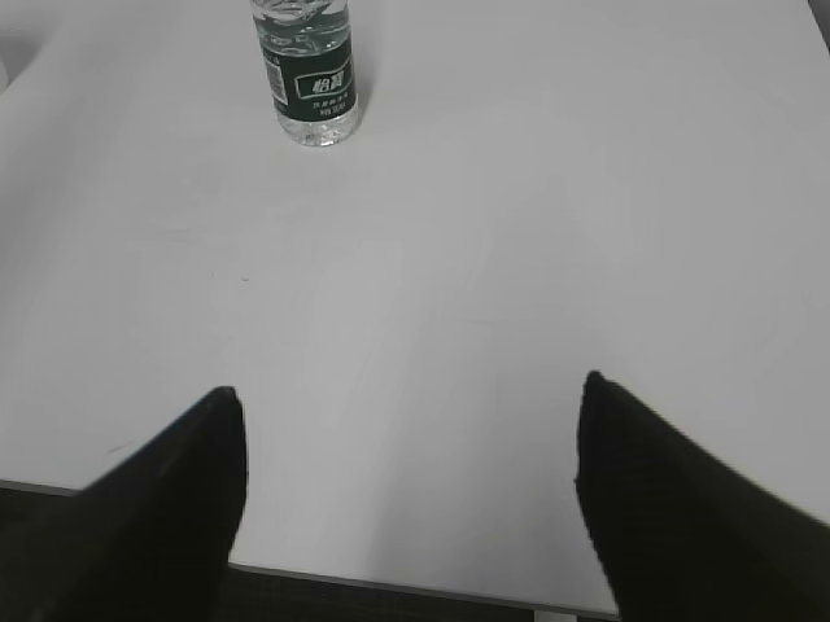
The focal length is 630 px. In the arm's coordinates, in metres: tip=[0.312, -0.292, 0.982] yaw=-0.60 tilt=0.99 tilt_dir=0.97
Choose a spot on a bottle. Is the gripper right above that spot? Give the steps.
Bottle: at (304, 33)
Where the gripper would land: (405, 585)
Gap right in the picture ≈ -0.062 m
Gap up in the picture ≈ 0.307 m
Picture right, in the arm's axes = (cos(yaw), sin(yaw)) = (cos(-0.60), sin(-0.60)) = (0.825, -0.565)
Picture up, in the arm's axes = (-sin(yaw), cos(yaw)) = (0.565, 0.825)
Move = gap right × picture right + gap up × picture up = -0.062 × (0.825, -0.565) + 0.307 × (0.565, 0.825) = (0.122, 0.288) m
Target = tip + move = (0.312, -0.292) + (0.122, 0.288) = (0.434, -0.004) m
Length of the move = √(0.122² + 0.288²) = 0.313 m
Lined up (within 0.02 m)? 0.313 ≥ 0.02, so no
